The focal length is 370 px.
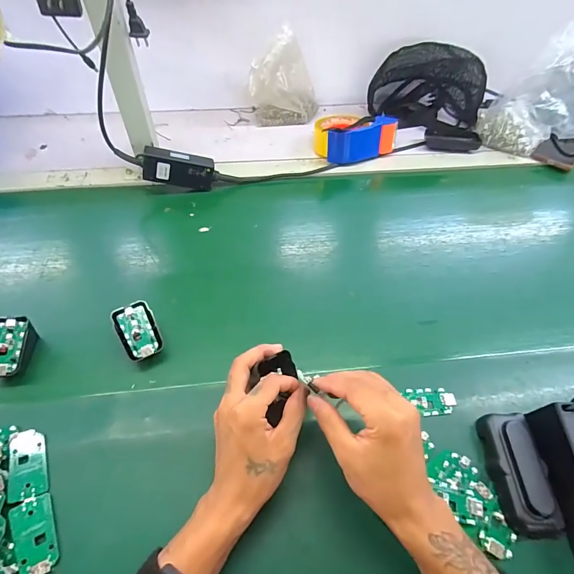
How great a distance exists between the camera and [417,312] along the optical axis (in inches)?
19.98

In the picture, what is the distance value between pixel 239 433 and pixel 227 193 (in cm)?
47.0

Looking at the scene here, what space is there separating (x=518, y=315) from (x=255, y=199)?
0.458 meters

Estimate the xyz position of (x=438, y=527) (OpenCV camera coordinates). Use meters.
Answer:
(0.117, 0.186, 0.283)

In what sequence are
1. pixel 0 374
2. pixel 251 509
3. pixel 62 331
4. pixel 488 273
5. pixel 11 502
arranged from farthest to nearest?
pixel 488 273 → pixel 62 331 → pixel 0 374 → pixel 11 502 → pixel 251 509

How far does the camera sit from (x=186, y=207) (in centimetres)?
63.1

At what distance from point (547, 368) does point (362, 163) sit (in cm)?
46.7

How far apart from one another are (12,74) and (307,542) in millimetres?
1015

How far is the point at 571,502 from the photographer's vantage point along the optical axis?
34.1 cm

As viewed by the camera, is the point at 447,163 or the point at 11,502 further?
the point at 447,163

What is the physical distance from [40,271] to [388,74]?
75.9cm

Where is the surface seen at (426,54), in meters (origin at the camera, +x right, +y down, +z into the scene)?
(0.284, -0.474, 0.744)

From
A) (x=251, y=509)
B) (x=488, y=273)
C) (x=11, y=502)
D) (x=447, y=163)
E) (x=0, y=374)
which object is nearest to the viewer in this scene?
(x=251, y=509)

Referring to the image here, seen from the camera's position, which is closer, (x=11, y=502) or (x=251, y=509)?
(x=251, y=509)

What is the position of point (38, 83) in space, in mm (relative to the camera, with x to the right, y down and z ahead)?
(-553, -452, 813)

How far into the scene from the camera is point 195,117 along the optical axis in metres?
0.832

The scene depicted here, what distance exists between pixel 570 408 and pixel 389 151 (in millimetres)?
541

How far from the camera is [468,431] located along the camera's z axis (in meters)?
0.404

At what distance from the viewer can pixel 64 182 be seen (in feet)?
2.171

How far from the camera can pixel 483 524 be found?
1.135ft

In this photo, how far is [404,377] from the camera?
0.455 metres

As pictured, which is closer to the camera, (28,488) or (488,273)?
(28,488)

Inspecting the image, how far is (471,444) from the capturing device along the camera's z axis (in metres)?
0.394
